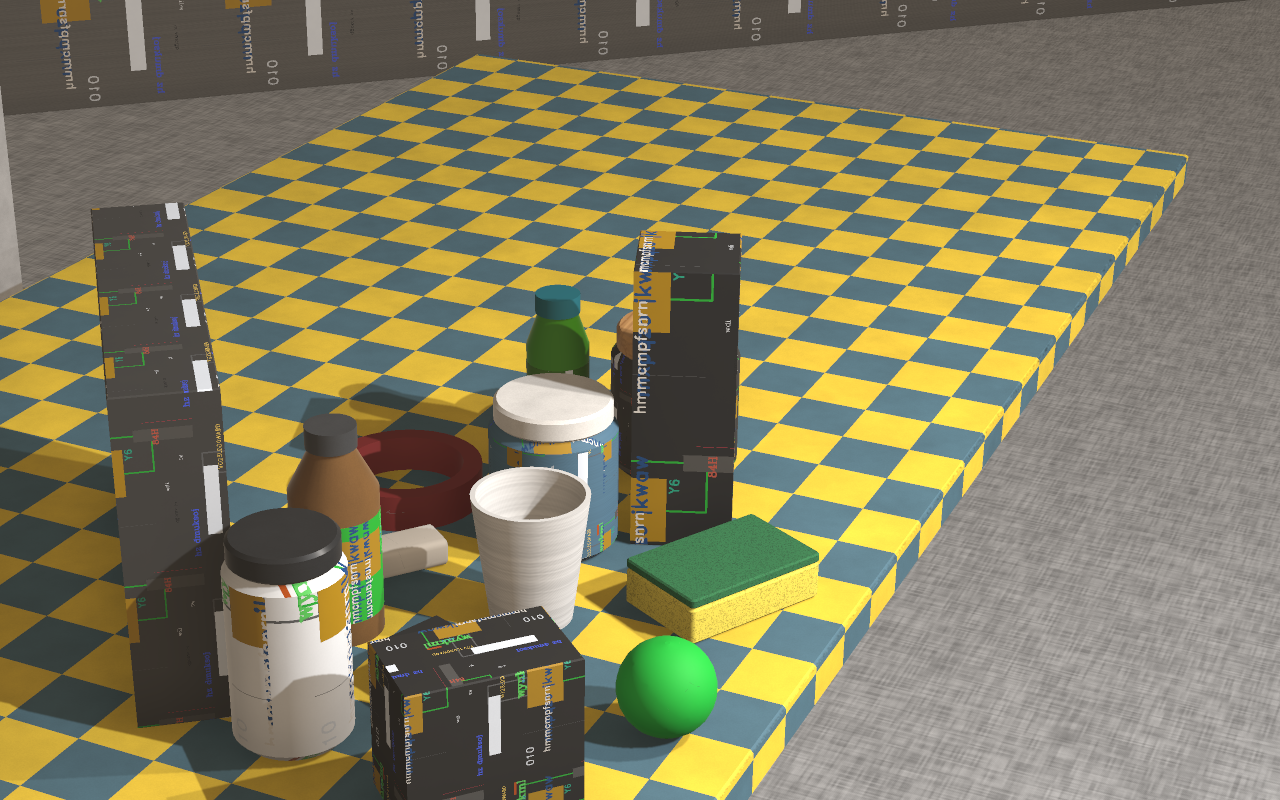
Prompt: Which one is deeper in the image, the point at column 530, row 348 or the box at column 164, row 460? Use a full sentence.
Response: Of the box at column 164, row 460 and the point at column 530, row 348, the camera is farther from the point at column 530, row 348.

Prompt: Seen from the camera, which is farther off, the plug at column 413, row 550 or the jar at column 288, row 633? Use a full sentence.
Response: In terms of distance to the camera, between the plug at column 413, row 550 and the jar at column 288, row 633 the larger belongs to the plug.

Prompt: what depth is the point at column 187, row 499 at
Use a full sentence.
Response: In this image, the depth of the point at column 187, row 499 is roughly 115cm.

Prompt: The point at column 544, row 781 — depth? Use a full sentence.
Response: The distance between the lens and the point at column 544, row 781 is 113cm.

Prompt: Quick one: the point at column 554, row 180 or the point at column 118, row 421, which is farther out from the camera? Use a full sentence.
Response: In terms of distance to the camera, between the point at column 118, row 421 and the point at column 554, row 180 the larger belongs to the point at column 554, row 180.

Prompt: The point at column 1238, row 783 and the point at column 449, row 286: which of them is farther from the lens? Use a full sentence.
Response: In terms of distance to the camera, between the point at column 1238, row 783 and the point at column 449, row 286 the larger belongs to the point at column 1238, row 783.

Prompt: Roughly how far is the plug at column 413, row 550 from the point at column 1238, row 783 in the actual scene? Use a full sentence.
Response: The estimated distance from the point at column 1238, row 783 to the plug at column 413, row 550 is 131cm.

